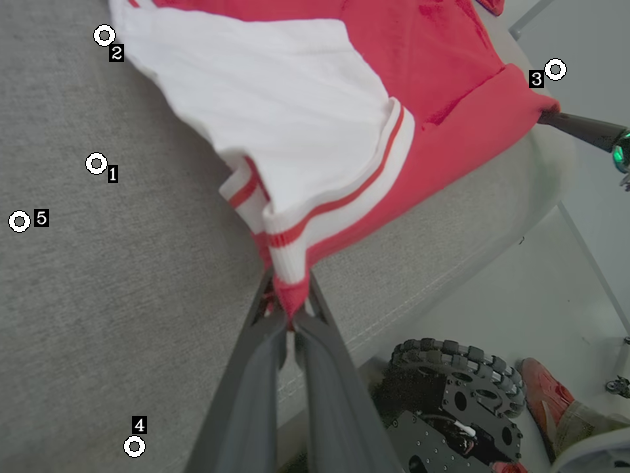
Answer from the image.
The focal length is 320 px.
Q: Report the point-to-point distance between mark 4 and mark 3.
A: 55.2 in.
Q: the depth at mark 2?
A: 5.6 in.
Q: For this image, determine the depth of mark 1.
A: 4.8 in.
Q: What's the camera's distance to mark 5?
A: 4.1 in.
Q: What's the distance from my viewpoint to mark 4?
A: 4.1 in.
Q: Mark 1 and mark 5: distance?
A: 1.4 in.
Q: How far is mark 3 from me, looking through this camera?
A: 41.3 in.
